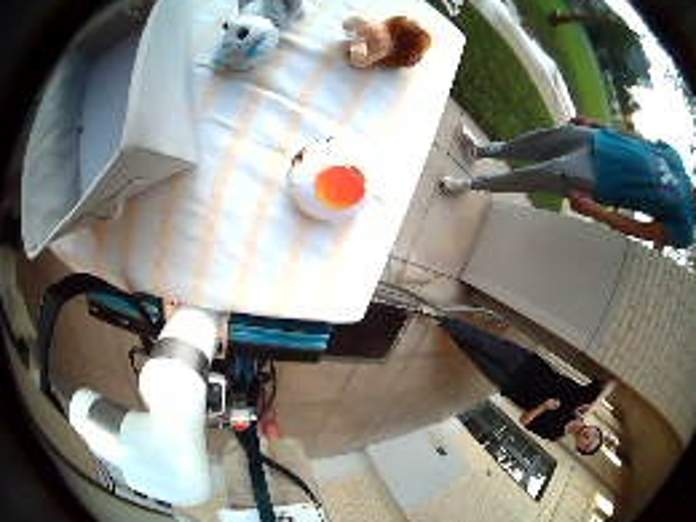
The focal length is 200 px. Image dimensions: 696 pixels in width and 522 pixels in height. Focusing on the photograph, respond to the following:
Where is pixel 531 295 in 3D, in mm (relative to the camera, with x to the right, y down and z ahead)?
(1232, 243, 1020)

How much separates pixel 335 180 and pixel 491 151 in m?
1.410

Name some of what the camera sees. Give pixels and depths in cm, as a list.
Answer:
- table [250, 218]: 25.8 cm

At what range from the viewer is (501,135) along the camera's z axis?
123.7 cm

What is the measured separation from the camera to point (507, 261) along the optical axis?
48.82 inches

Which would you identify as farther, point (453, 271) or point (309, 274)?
point (453, 271)

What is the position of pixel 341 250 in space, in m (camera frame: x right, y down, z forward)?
(-0.011, -0.017, 0.323)

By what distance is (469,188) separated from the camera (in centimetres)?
114.8

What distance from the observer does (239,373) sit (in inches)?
17.97

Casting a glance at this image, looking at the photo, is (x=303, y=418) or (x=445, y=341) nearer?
(x=303, y=418)

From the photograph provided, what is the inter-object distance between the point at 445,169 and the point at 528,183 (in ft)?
1.845

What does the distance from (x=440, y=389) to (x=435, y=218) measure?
2341 millimetres

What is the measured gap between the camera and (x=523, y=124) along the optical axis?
129.3 cm

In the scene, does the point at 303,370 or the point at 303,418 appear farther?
the point at 303,418

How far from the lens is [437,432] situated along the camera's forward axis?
2615mm

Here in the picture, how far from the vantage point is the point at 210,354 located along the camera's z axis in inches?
9.84

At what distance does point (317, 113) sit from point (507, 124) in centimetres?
202.7

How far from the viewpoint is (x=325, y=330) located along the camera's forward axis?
1.513 feet
